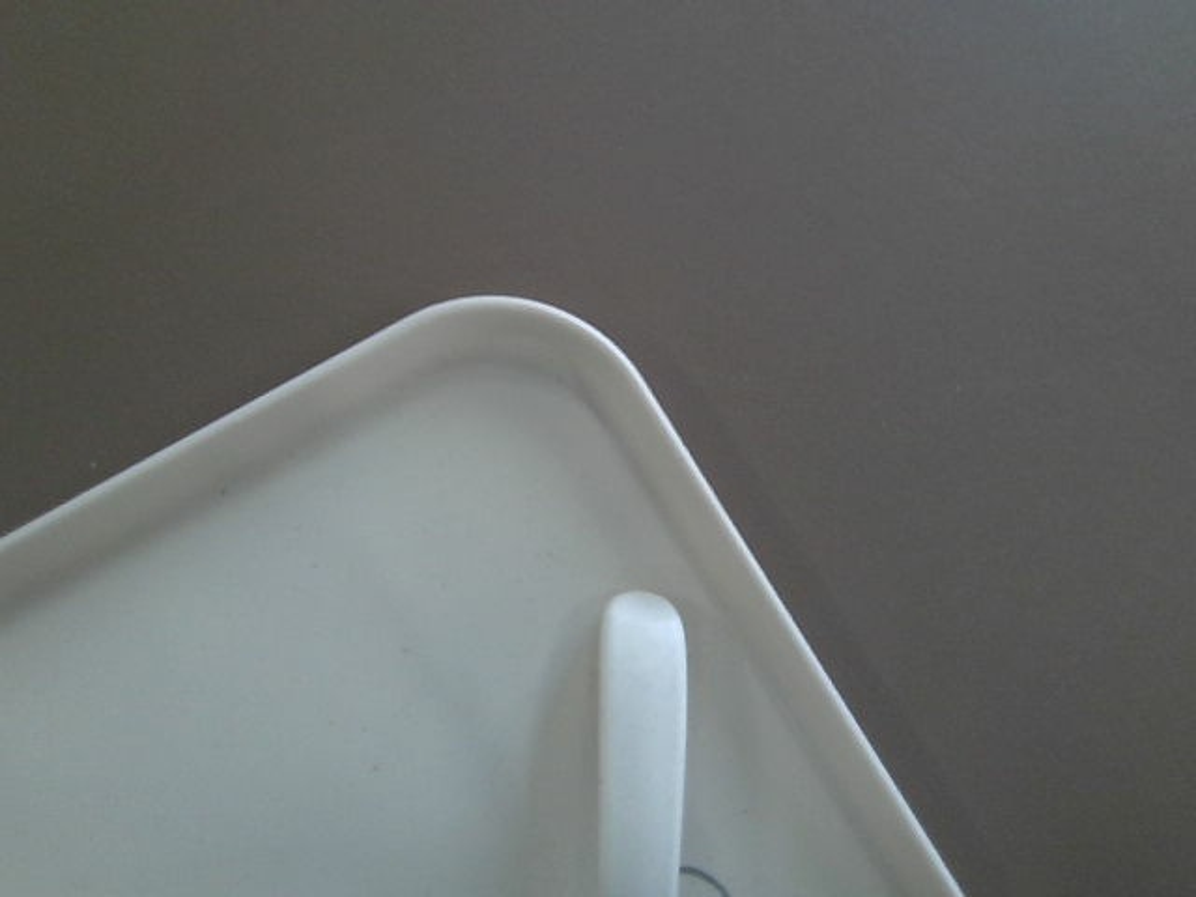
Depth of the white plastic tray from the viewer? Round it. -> 17cm
